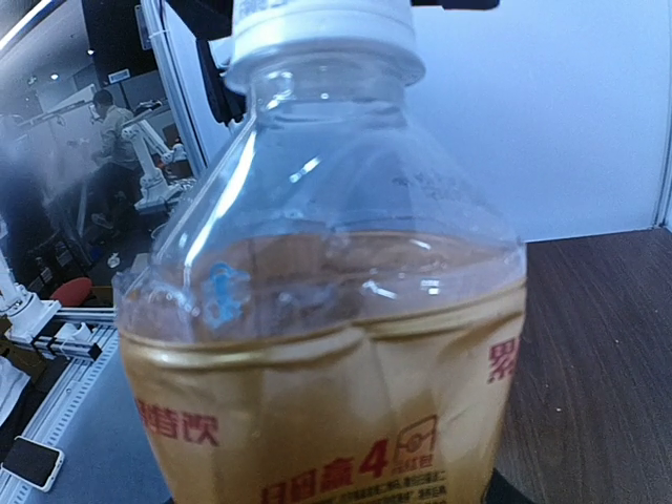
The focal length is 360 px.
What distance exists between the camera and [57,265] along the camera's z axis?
2.300m

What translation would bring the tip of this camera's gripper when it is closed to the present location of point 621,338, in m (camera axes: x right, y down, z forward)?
(0.400, 0.073, 0.299)

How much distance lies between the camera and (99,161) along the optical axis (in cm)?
293.9

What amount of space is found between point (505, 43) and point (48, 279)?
3143 mm

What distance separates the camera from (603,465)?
0.264 m

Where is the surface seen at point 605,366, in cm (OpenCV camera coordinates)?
(35.2, 15.6, 36.6)

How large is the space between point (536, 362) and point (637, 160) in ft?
1.667

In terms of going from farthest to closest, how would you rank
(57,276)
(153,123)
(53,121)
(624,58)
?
(53,121) > (57,276) > (153,123) > (624,58)

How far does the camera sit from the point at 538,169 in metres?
0.596

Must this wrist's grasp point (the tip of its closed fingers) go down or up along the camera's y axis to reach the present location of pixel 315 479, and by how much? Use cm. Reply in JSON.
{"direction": "up", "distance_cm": 1.8}

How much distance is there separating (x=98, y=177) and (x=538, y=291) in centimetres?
378.4

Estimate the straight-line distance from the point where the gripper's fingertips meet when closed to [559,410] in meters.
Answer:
0.386

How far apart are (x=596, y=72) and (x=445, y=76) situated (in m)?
0.300

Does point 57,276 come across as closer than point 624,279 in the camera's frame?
No

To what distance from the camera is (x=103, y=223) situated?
303.7cm

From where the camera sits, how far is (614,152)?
548 mm

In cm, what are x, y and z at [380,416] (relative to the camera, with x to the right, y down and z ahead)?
(0.6, 2.6, 5.1)

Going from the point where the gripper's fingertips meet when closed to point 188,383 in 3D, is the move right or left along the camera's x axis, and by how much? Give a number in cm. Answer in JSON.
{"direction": "left", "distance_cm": 2.5}

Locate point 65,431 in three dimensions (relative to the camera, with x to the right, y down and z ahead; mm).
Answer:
(-475, 312, 430)

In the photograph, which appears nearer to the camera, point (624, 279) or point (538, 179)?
point (624, 279)

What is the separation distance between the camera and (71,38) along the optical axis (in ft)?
8.409

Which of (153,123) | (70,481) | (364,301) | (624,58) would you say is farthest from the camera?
(153,123)

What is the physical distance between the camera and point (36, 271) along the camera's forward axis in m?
2.035

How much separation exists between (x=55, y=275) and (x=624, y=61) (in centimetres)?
342.2

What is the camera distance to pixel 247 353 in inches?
1.90

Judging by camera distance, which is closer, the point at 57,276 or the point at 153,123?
the point at 153,123

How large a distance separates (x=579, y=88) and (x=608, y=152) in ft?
0.484
